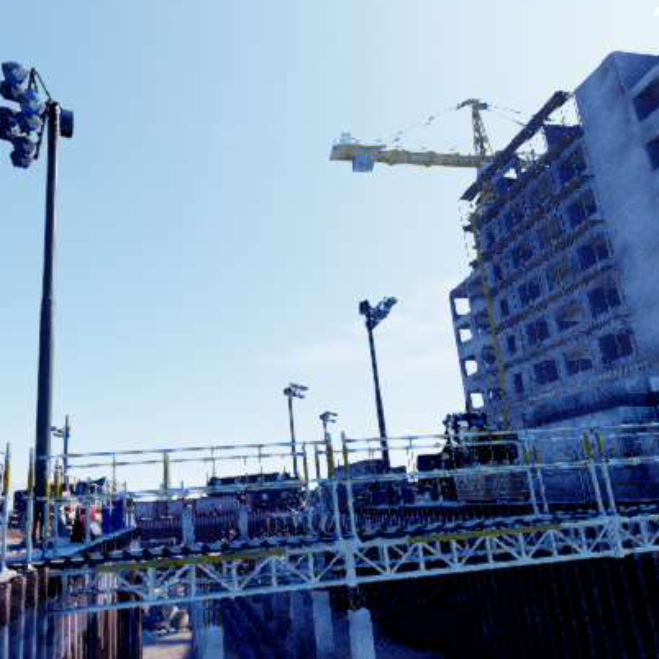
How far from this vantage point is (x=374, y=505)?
97.9 feet

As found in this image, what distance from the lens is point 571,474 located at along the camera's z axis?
15200 millimetres

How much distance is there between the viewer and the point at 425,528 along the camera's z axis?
7274 millimetres

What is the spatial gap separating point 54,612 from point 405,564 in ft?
67.7

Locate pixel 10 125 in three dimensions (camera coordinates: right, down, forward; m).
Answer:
(-8.73, -5.52, 13.95)

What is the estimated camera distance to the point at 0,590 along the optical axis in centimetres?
411

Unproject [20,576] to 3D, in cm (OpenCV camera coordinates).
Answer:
(-320, 256, 492)

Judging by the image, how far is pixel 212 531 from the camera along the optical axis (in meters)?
66.3

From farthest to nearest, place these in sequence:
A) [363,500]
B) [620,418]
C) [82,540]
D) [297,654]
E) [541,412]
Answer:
[363,500]
[297,654]
[541,412]
[620,418]
[82,540]

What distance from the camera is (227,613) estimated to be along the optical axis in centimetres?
3170

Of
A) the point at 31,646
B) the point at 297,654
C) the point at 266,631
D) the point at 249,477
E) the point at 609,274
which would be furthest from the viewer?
the point at 249,477

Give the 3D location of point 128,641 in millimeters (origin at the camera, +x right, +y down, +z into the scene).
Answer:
(-6193, 9649, 14822)

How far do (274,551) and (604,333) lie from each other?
4445 centimetres

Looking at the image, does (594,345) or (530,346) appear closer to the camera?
(594,345)

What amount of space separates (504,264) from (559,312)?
25.6 feet

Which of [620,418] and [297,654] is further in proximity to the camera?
[297,654]

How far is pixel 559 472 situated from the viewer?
15.7 m

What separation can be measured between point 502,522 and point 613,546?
1.52 m

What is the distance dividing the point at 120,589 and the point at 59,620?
93cm

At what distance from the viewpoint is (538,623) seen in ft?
50.0

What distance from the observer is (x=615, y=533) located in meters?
7.77

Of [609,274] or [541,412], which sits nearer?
[541,412]

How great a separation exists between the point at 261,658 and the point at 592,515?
20.1 meters
